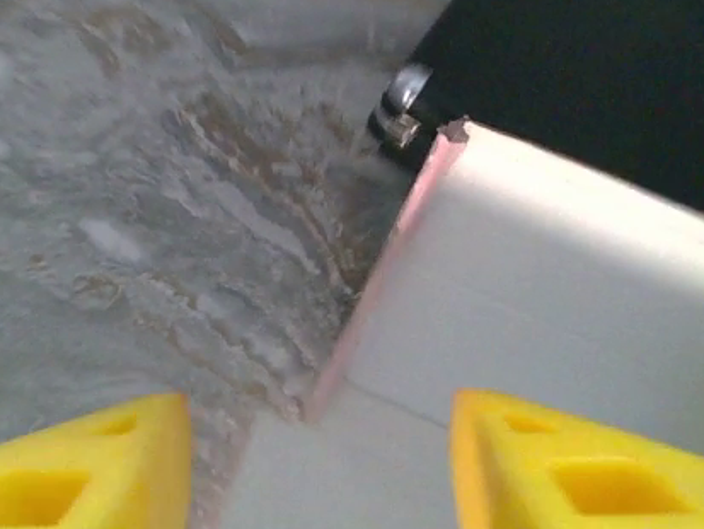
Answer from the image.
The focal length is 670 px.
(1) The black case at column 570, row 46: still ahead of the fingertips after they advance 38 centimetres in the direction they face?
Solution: no
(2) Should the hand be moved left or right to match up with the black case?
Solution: Compared with the jaws, the black case is off to the right.
